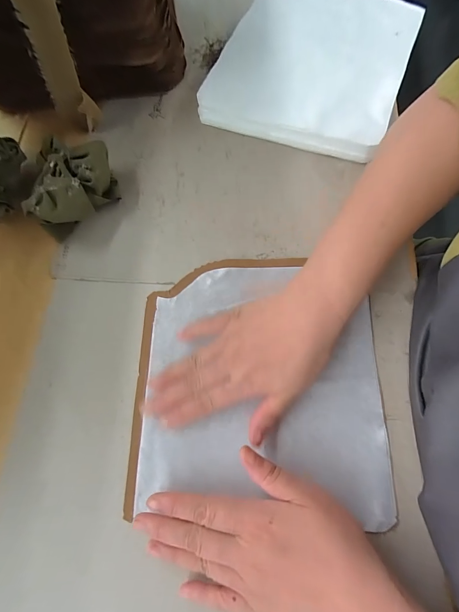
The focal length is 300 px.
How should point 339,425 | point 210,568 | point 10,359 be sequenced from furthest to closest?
point 10,359, point 339,425, point 210,568

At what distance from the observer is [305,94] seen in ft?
1.15

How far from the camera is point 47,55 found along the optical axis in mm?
297

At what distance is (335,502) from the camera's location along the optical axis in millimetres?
213

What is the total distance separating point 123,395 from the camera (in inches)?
10.92

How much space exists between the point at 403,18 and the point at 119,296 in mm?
475

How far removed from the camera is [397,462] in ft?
0.82

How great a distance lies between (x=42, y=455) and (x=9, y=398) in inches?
2.51

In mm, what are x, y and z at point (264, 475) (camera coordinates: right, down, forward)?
(25, 123, 217)

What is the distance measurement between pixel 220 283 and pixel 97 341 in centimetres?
13.3

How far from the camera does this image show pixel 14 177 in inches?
13.01

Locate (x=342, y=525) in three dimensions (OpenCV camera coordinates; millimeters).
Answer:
(76, 149, 201)

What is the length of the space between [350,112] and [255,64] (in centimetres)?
12.4

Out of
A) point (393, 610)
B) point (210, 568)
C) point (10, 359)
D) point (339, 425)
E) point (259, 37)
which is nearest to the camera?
point (393, 610)

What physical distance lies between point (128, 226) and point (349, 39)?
0.35 metres

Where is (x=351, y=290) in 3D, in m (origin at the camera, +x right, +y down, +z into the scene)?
(0.089, -0.011, 0.222)

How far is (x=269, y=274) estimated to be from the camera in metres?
0.30

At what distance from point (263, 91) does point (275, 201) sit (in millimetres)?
127

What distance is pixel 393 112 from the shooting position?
13.17 inches

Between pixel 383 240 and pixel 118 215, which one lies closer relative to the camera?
pixel 383 240

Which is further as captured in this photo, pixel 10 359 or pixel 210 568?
pixel 10 359

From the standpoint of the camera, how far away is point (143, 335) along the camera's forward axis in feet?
0.97

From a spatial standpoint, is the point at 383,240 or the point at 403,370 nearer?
the point at 383,240
